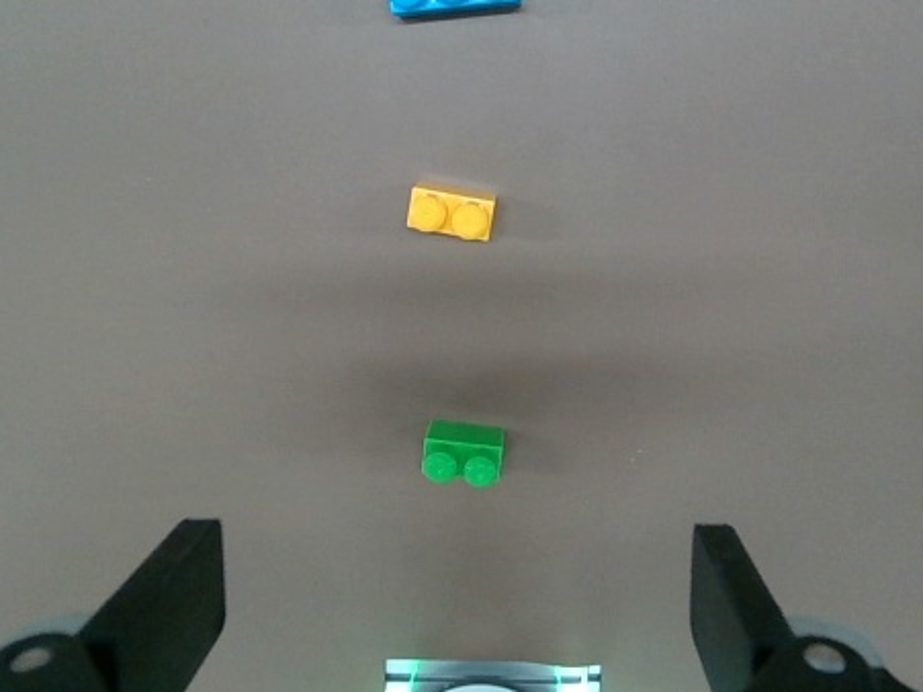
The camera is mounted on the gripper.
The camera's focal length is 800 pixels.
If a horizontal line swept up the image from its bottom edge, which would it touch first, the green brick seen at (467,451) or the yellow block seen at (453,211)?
the green brick

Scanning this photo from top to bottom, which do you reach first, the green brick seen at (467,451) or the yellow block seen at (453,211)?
the yellow block

